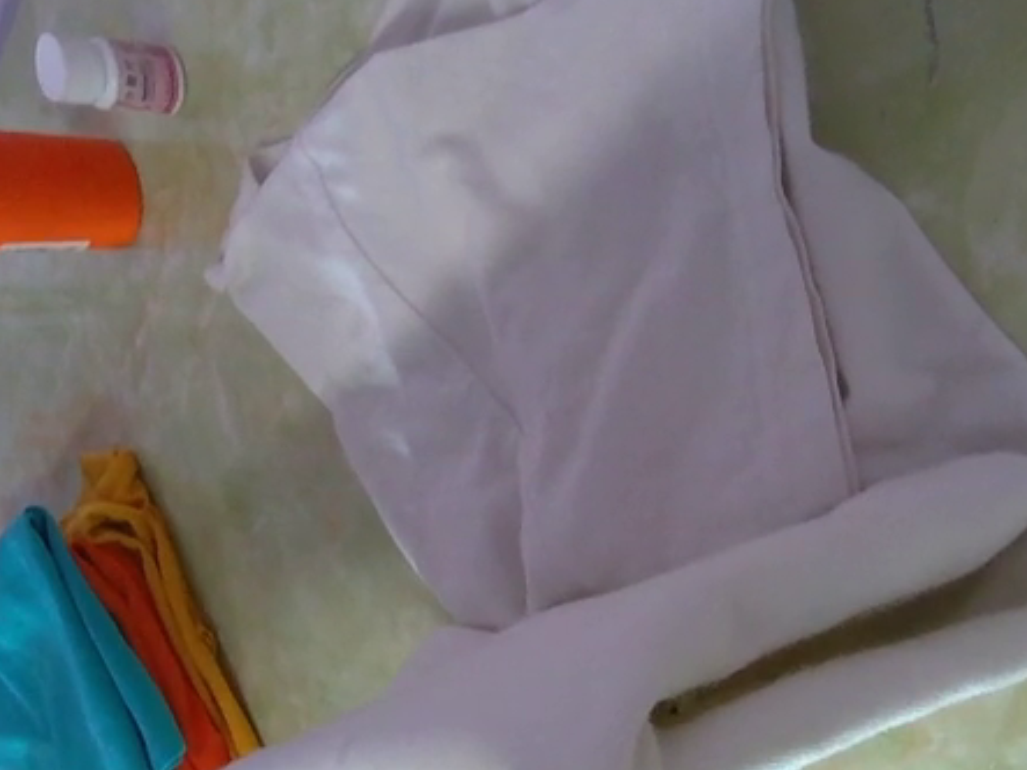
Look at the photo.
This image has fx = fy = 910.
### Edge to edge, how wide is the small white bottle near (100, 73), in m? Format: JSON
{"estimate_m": 0.027}

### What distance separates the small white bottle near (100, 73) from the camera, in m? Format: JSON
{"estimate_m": 0.367}

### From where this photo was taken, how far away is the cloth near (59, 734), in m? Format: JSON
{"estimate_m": 0.498}

